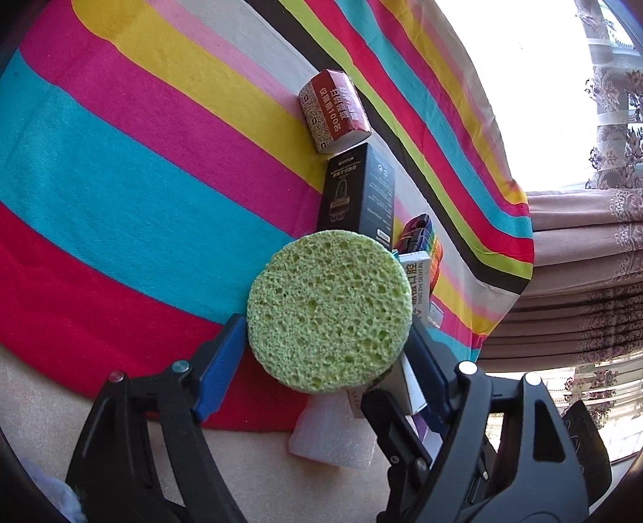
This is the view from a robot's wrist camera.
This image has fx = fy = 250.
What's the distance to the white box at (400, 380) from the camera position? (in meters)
Looks like 0.103 m.
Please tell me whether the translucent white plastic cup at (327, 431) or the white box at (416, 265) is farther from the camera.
The white box lies farther out.
